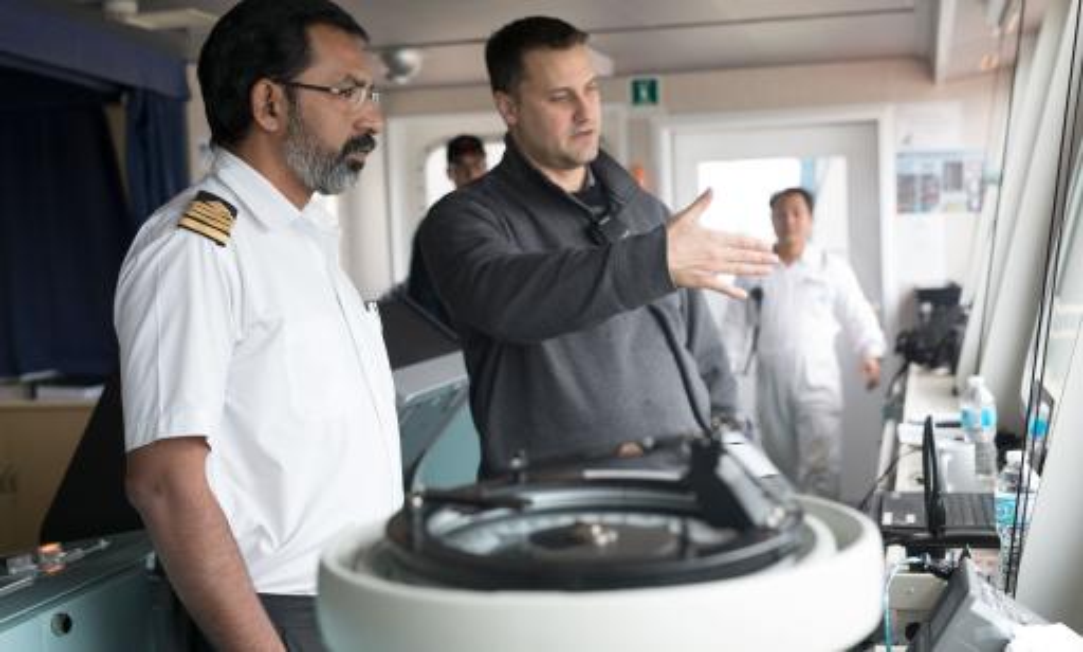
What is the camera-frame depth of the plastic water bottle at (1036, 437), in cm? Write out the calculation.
Edge pixels: (1043, 401), (1033, 470)
Actual size across the view ≈ 14.2 cm
Size in the image = √((1043 − 1033)² + (470 − 401)²) = 70 px
Focal length ≈ 1320 px
Depth = focal length × actual size / size in the image = 1320 × 14.2 / 70 = 267.8 cm
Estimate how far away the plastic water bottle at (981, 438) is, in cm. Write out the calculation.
Edge pixels: (976, 375), (985, 488)
Actual size across the view ≈ 28.4 cm
Size in the image = √((985 − 976)² + (488 − 375)²) = 113 px
Depth = focal length × actual size / size in the image = 1320 × 28.4 / 113 = 331.8 cm
